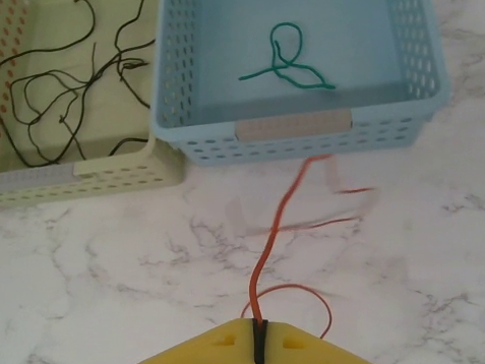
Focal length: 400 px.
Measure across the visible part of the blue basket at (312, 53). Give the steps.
Actual size: about 21.1 cm
Endpoints: (157, 53), (441, 53)
Apparent size = 441 - 157 = 284 px
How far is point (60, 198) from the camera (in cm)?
38.4
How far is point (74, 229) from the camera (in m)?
0.377
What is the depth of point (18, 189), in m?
0.311
